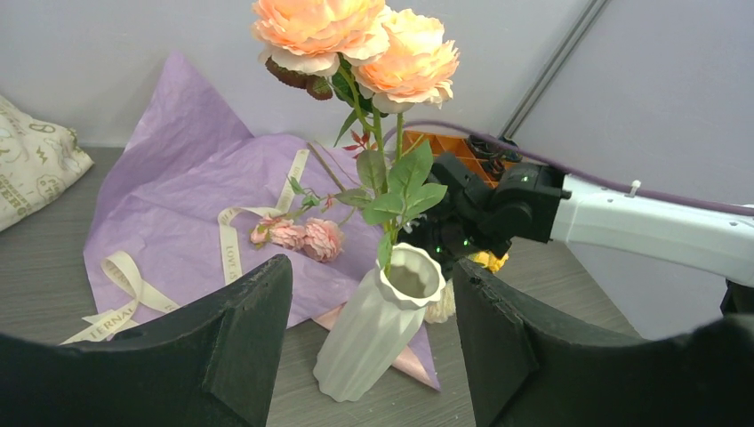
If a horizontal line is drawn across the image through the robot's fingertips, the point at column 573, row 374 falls below it.
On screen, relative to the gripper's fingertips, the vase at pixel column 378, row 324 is lower.
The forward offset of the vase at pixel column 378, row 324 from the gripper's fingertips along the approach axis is 0.076 m.
